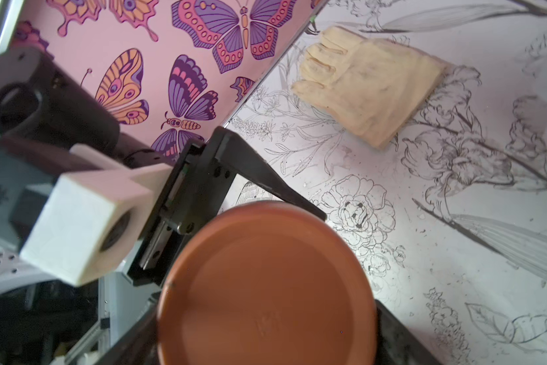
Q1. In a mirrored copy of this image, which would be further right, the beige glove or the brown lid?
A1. the brown lid

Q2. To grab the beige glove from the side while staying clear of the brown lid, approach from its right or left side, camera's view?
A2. right

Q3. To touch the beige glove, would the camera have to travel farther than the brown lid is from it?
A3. yes

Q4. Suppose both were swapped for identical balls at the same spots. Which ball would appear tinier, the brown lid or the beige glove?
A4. the beige glove

